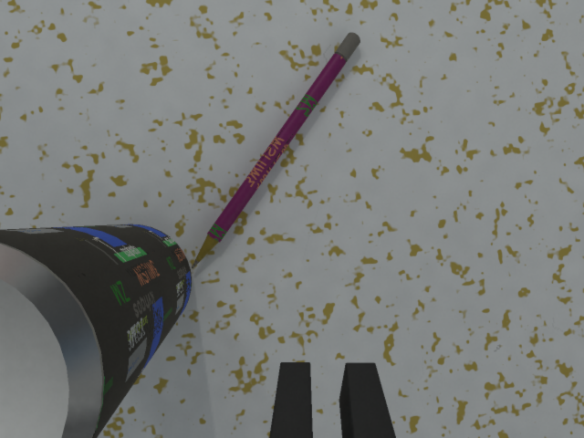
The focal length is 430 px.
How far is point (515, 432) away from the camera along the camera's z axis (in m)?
0.223

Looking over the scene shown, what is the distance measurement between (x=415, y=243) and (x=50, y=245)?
6.70 inches

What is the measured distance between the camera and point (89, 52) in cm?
20.1

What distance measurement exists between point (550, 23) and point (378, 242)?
14.5 centimetres

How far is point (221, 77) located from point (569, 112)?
179 mm

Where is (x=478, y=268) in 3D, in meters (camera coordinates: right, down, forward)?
(0.095, 0.025, 0.221)

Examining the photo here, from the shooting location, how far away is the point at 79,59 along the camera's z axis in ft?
0.657

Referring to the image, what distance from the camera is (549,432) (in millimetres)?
225

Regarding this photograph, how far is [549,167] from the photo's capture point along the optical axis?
22.5cm

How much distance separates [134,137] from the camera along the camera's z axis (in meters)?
0.203

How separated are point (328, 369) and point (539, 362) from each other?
110 millimetres

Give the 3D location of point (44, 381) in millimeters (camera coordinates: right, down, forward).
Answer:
(-41, 27, 72)

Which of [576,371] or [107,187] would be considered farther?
[576,371]

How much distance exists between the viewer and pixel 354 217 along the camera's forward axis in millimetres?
214

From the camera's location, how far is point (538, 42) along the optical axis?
0.224 metres

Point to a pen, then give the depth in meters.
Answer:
(278, 144), 0.203 meters

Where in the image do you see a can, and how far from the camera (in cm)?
(81,322), 7.5 cm

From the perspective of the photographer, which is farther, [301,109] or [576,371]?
[576,371]
